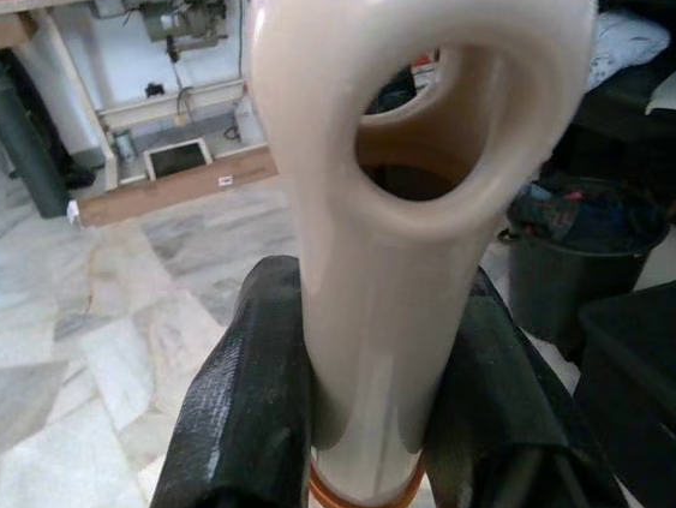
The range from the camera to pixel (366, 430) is 0.073 meters.
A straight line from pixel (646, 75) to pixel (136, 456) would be 1.253 meters long.
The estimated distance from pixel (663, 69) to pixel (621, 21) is 0.135 meters.
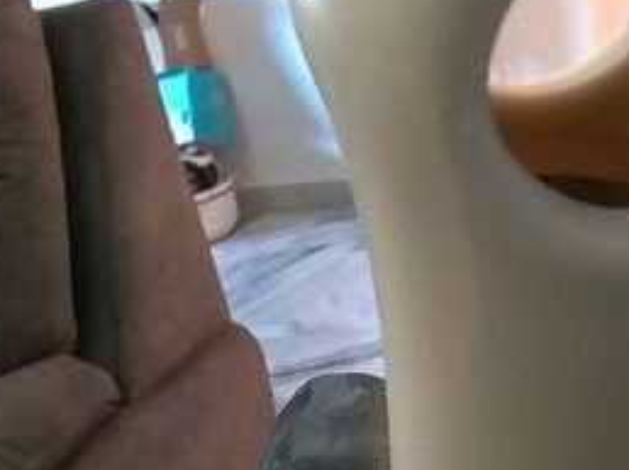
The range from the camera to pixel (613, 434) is 0.055 meters.
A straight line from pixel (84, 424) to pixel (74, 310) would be 0.115 meters long.
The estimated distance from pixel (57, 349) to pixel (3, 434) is 0.108 meters.
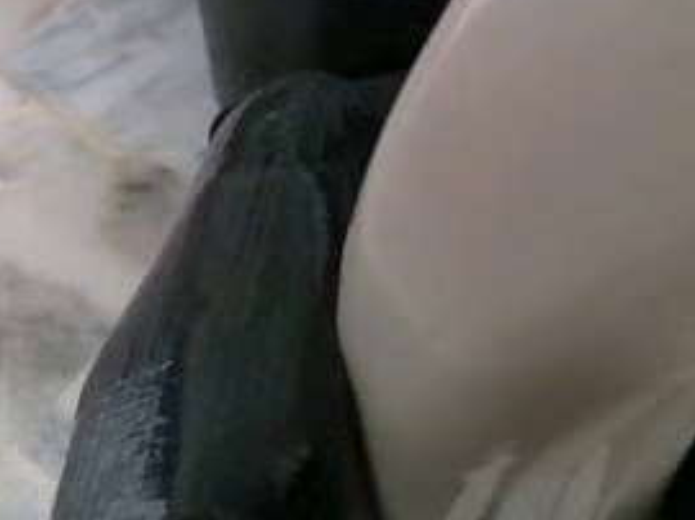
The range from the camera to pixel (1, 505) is 0.807 meters.
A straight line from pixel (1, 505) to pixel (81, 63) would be 0.439 meters long.
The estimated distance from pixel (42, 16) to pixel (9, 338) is 0.367 meters.
